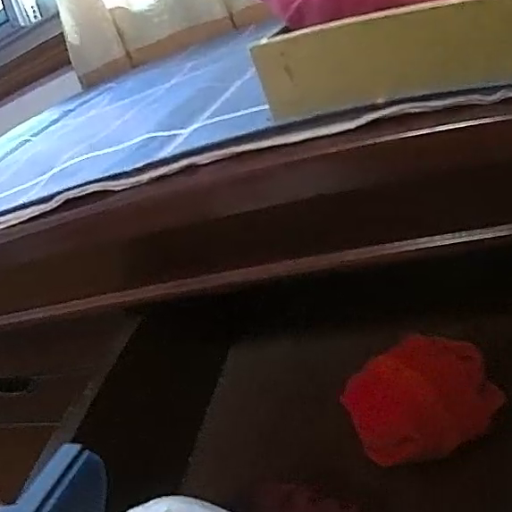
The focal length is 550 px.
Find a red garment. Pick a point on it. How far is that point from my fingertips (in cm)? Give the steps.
Where the fingertips would meet: pixel (312, 441), depth ≈ 13.1 cm
Red garment: pixel (425, 396), depth ≈ 23.0 cm
Forward = object depth − fingertip depth = 23.0 − 13.1 = 9.9 cm
Right of the fingertips ≈ 4.9 cm
Down from the fingertips ≈ 0.7 cm
Straight-line distance = √(forward² + right² + down²) = √(9.9² + 4.9² + 0.7²) = 11.1 cm
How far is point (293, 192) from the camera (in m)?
0.184
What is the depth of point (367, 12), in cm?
17.1
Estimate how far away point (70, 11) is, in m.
0.682
